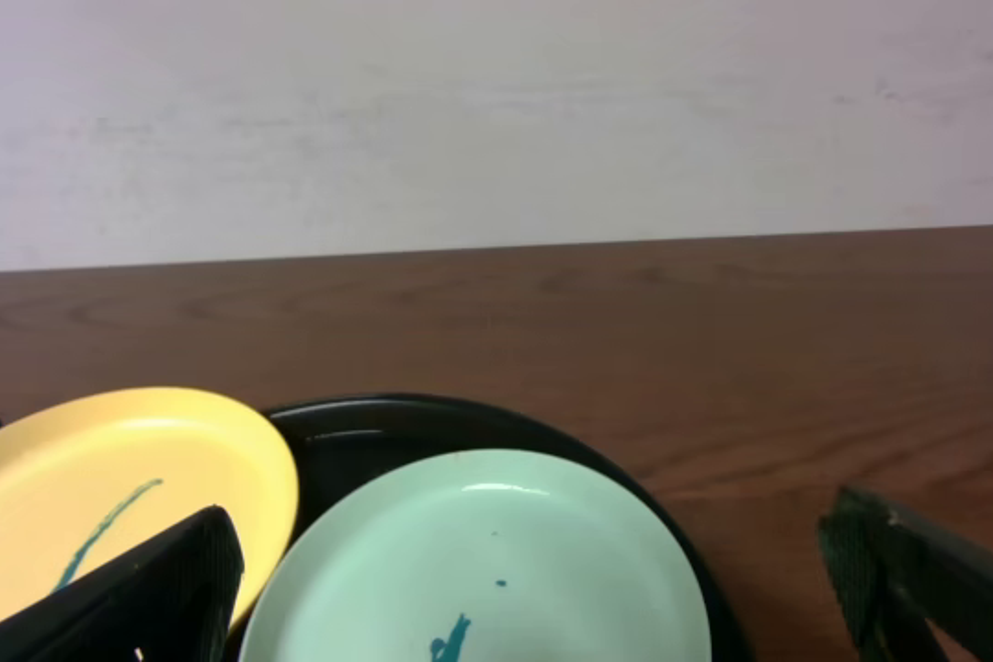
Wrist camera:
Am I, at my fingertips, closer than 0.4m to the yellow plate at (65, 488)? yes
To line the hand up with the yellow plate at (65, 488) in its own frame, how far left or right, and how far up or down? left by 0.236m, down by 0.133m
